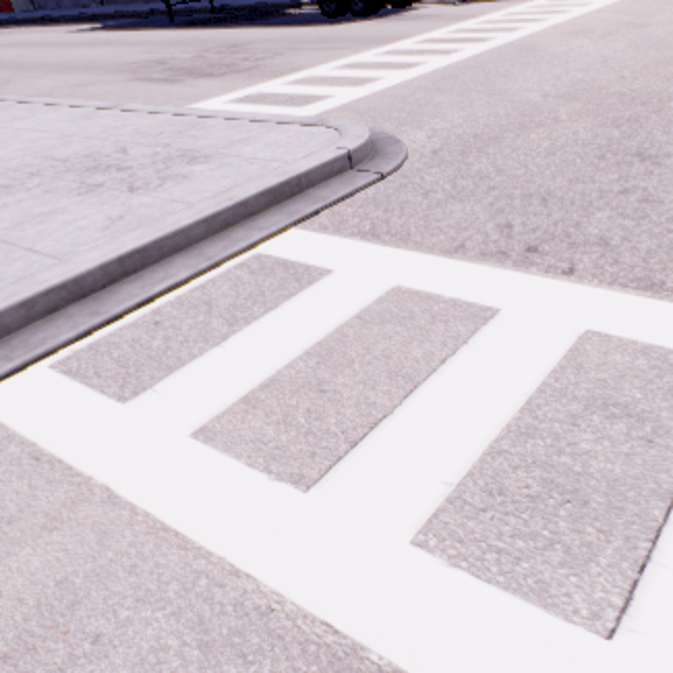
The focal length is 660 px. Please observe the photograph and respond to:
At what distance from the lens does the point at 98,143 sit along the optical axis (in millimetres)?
8585

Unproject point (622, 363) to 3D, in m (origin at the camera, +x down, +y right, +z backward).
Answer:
(0.15, 1.57, -3.49)

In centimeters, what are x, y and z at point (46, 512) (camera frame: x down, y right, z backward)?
(81, -132, -320)

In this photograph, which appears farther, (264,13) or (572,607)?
(264,13)

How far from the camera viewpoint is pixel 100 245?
5335 millimetres

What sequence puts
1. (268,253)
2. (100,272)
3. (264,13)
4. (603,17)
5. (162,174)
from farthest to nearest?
(264,13), (603,17), (162,174), (268,253), (100,272)

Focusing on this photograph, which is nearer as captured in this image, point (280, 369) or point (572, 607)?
point (572, 607)

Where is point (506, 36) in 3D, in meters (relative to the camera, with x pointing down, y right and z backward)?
(-6.57, 3.76, -14.18)

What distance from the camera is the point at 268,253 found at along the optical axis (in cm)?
549

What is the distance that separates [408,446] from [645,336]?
1.59 metres

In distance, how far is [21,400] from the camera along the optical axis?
4087mm

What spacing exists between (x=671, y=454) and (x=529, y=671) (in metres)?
1.27

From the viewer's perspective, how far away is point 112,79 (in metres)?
15.3

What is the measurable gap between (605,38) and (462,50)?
2780mm

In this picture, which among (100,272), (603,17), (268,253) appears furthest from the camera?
(603,17)

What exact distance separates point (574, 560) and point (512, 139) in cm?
591

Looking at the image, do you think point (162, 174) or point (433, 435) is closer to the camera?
point (433, 435)

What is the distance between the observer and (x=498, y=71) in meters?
10.9

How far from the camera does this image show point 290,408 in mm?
3601

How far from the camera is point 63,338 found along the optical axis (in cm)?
456

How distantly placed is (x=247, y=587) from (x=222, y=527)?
0.36 meters

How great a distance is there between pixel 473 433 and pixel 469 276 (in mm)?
1721

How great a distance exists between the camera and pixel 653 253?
4525 millimetres
